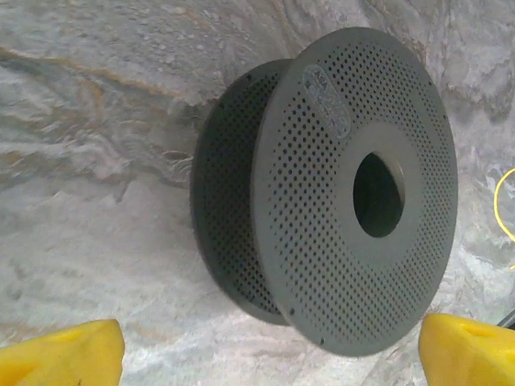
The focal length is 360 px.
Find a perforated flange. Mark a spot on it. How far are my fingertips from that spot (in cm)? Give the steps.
Where the fingertips would meet: pixel (268, 336), depth ~ 9.3 cm
Perforated flange: pixel (386, 251), depth ~ 22.7 cm
Ahead = object depth - fingertip depth = 22.7 - 9.3 = 13.4 cm
Right of the fingertips ~ 7.6 cm
Down from the fingertips ~ -0.3 cm
Straight-line distance = sqrt(ahead**2 + right**2 + down**2) = sqrt(13.4**2 + 7.6**2 + (-0.3)**2) = 15.4 cm
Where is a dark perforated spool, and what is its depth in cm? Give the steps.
Location: (220, 173)
Opposite edges: (237, 303), (241, 77)
Apparent span = sqrt((241 - 237)**2 + (303 - 77)**2) = 226 px
Physical span ~ 14.7 cm
Distance from the camera = focal length * physical span / apparent span = 360 * 14.7 / 226 = 23.4 cm
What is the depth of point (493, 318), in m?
0.498
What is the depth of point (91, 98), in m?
0.184
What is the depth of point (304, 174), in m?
0.182
